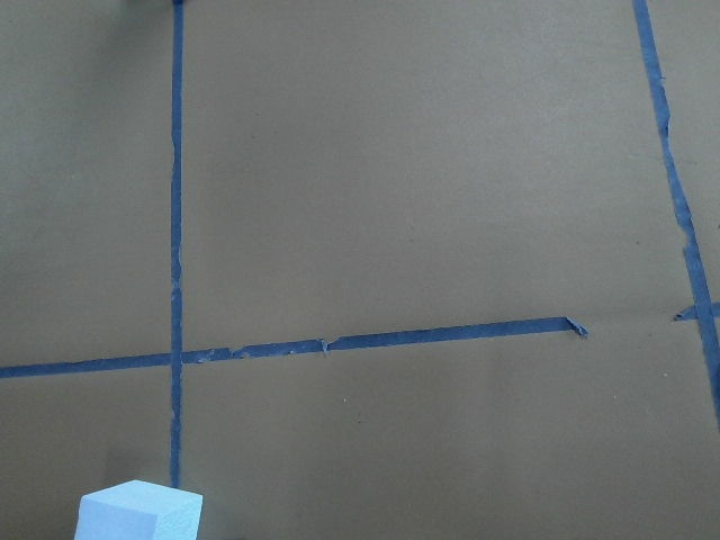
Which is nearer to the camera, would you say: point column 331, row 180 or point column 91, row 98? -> point column 331, row 180
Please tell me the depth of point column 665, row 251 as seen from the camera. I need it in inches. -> 14.4 in
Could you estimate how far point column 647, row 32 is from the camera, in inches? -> 15.8 in
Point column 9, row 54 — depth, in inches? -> 21.2 in
